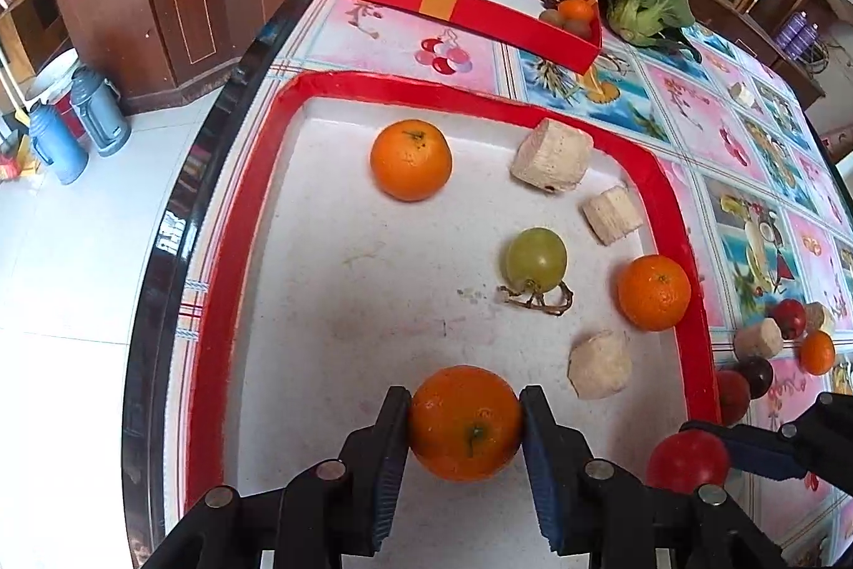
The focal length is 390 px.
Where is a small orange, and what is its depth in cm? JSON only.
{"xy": [412, 157], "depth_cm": 14.5}
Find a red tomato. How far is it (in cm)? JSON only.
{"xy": [692, 458], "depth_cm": 10.9}
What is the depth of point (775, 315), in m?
0.208
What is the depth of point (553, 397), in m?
0.155
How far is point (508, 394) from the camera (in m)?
0.111
